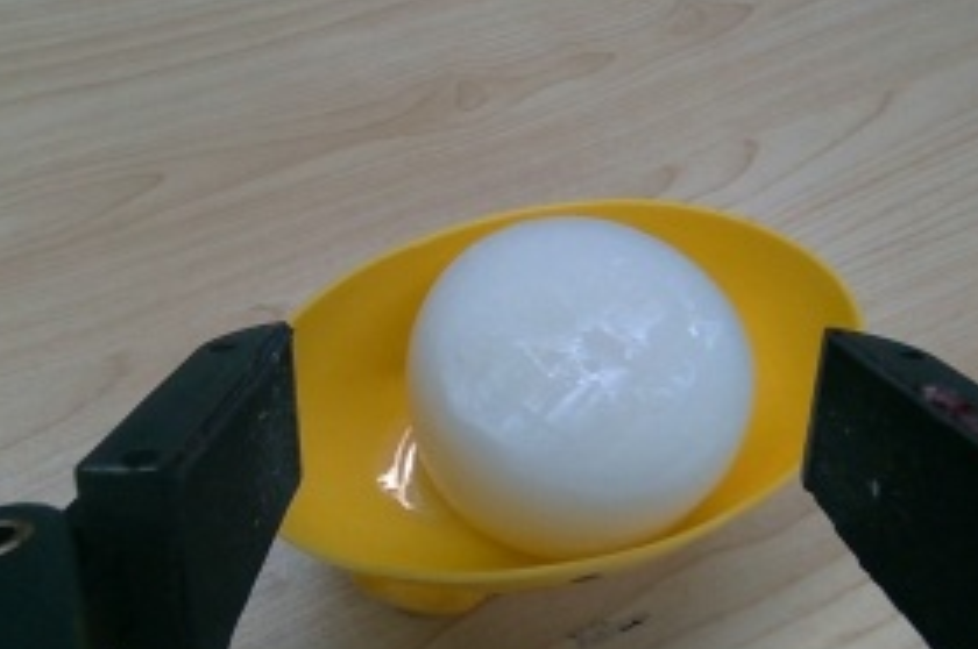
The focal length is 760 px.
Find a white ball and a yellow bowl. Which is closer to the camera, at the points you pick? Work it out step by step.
White ball: at (581, 382), depth ≈ 13.3 cm
Yellow bowl: at (368, 375), depth ≈ 16.1 cm
Comparison: 13.3 < 16.1
Answer: white ball
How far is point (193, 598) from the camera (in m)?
0.07
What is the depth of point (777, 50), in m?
0.29
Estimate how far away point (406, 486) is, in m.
0.16
